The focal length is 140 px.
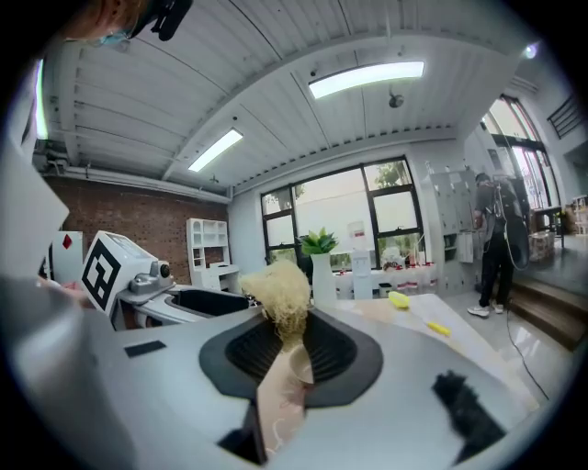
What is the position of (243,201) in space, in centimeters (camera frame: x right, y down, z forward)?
(-148.9, -96.9, 363.8)

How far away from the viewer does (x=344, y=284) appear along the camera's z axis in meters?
2.24

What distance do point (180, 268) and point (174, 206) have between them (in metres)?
1.41

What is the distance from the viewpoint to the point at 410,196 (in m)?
2.23

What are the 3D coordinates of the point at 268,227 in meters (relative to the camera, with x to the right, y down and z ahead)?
(-0.739, -0.241, 3.612)

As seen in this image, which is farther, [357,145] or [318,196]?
[318,196]

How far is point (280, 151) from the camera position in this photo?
250.1cm

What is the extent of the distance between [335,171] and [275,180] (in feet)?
4.72

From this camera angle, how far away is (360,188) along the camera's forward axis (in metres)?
2.65

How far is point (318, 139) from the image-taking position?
2.23 metres

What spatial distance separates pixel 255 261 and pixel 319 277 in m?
3.20

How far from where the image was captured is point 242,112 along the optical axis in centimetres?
144.6

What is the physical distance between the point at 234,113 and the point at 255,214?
91.15 inches

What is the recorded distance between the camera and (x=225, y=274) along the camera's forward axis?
333.4 cm

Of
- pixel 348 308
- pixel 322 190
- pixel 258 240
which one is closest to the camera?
pixel 348 308

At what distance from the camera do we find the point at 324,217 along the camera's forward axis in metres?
2.98

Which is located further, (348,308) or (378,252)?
(378,252)
